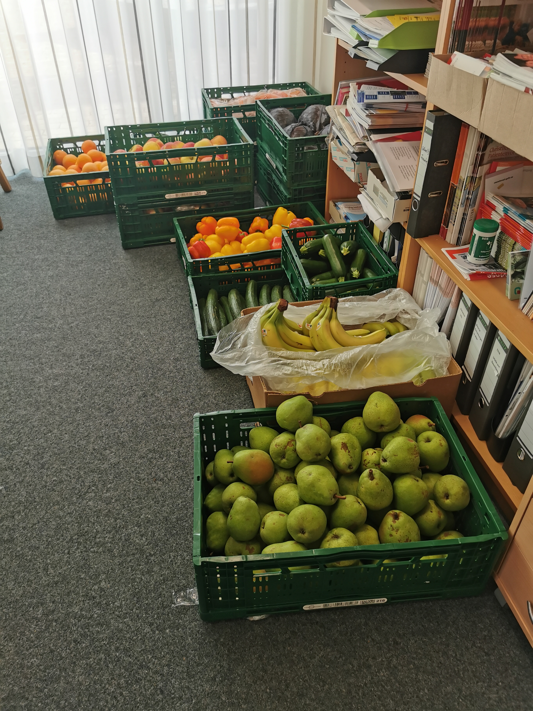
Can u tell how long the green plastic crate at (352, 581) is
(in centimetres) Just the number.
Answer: 63
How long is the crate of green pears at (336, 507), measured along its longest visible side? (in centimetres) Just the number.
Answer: 62
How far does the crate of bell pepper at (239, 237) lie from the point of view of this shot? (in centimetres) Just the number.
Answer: 269
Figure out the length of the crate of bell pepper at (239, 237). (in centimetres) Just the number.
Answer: 48
